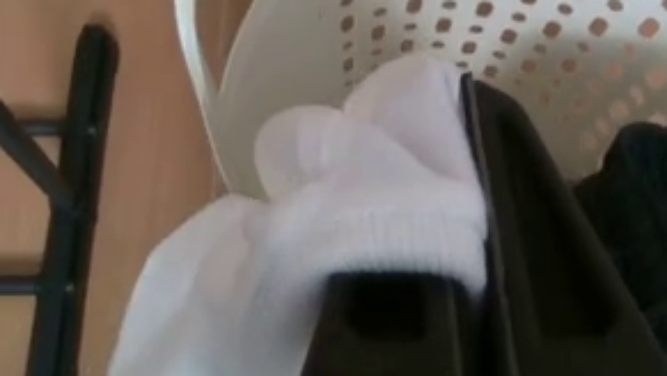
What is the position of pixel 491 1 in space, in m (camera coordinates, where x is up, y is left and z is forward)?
(0.171, -0.145, 0.667)

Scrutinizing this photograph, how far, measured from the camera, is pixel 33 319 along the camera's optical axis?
2.382 ft

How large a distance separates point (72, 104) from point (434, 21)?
1.268 ft

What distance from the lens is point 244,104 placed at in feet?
1.69

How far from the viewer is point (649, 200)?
454 millimetres

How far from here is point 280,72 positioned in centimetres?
57.6

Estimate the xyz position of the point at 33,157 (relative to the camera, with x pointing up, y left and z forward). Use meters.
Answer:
(0.027, 0.246, 0.636)

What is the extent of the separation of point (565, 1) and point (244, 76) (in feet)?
1.00

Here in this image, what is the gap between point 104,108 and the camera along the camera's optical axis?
0.80 metres

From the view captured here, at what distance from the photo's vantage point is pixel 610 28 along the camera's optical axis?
0.64 metres

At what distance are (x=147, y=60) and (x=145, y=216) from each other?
0.594ft

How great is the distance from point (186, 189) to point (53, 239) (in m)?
0.14

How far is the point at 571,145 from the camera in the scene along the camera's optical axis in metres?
0.78

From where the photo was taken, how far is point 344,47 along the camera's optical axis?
2.201 feet

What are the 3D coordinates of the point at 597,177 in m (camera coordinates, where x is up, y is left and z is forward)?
(0.007, -0.180, 0.499)

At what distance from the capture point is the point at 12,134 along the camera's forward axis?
1.939ft

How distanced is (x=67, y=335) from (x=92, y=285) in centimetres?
5.6
